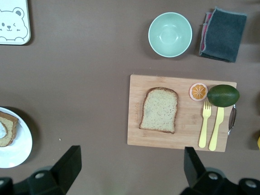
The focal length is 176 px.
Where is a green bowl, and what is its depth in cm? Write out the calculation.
Position in the image: (170, 35)
Edge pixels: (170, 12), (170, 57)
Size in pixels = 57 − 12 = 45 px
True size ≈ 12.0 cm
Distance = focal length × true size ÷ size in pixels = 176 × 12.0 ÷ 45 = 46.9 cm
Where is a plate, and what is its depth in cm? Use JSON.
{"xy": [21, 147], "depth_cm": 60.0}
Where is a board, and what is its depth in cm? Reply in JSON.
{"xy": [136, 131], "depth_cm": 57.9}
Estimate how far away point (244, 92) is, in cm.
55.1
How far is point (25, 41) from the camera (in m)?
0.546
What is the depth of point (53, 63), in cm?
56.2
